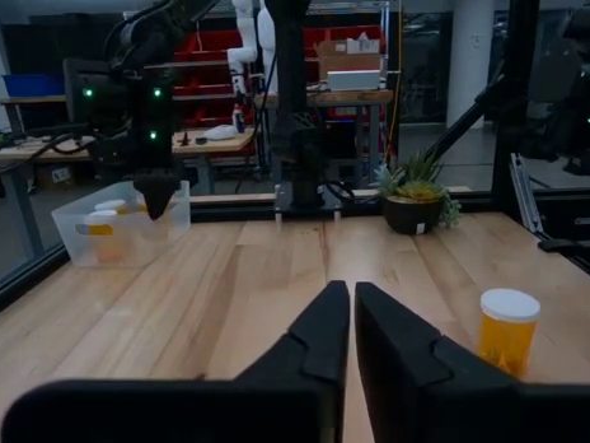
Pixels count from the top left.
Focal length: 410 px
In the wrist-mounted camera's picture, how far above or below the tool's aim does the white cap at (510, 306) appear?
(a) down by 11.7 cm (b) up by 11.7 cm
(a)
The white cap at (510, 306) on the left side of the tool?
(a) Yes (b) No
(b)
